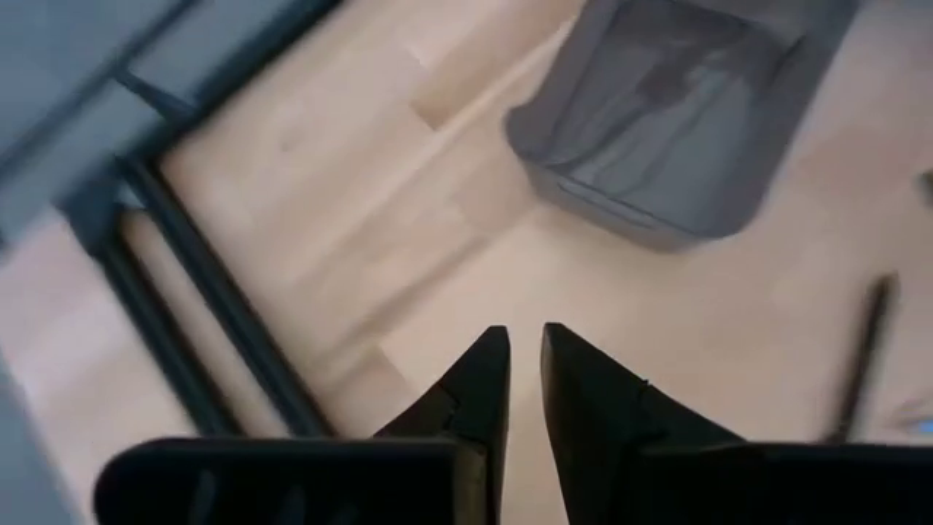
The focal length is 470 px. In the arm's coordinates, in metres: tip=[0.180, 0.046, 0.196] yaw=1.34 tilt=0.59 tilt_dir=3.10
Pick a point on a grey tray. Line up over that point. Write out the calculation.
Grey tray: at (671, 117)
Where the gripper would land: (527, 368)
Error right in the picture ~ 0.106 m
Error up in the picture ~ 0.172 m
Picture right, in the arm's axes = (cos(yaw), sin(yaw)) = (cos(1.34), sin(1.34)) = (0.229, 0.973)
Picture up, in the arm's axes = (-sin(yaw), cos(yaw)) = (-0.973, 0.229)
Move = error right * picture right + error up * picture up = 0.106 * (0.229, 0.973) + 0.172 * (-0.973, 0.229) = (-0.143, 0.143) m
Target = tip + move = (0.180, 0.046) + (-0.143, 0.143) = (0.037, 0.189) m
Length of the move = sqrt((-0.143)**2 + 0.143**2) = 0.202 m
Lined up to begin with (within 0.02 m)? 0.202 >= 0.02, so no
